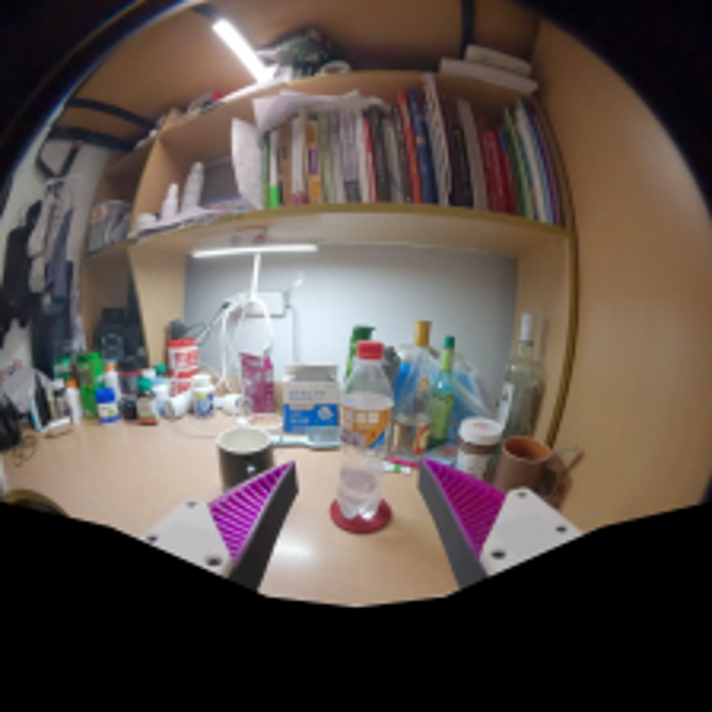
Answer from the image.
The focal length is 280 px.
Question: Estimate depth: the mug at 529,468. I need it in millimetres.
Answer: Approximately 359mm.

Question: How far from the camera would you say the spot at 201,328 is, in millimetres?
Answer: It's about 853mm away.

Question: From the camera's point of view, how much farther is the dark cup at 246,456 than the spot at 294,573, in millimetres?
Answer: Close to 111mm.

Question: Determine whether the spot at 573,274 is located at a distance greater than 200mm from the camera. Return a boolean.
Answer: true

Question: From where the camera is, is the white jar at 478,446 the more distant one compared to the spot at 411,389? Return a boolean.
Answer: false

